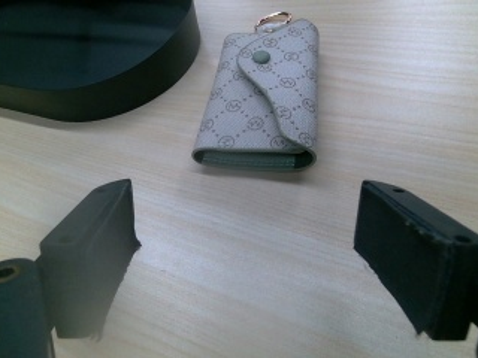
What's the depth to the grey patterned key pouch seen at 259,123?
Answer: 16.9 centimetres
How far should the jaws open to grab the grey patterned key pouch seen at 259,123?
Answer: 5.8 centimetres
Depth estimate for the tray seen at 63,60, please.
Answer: 26.9 centimetres
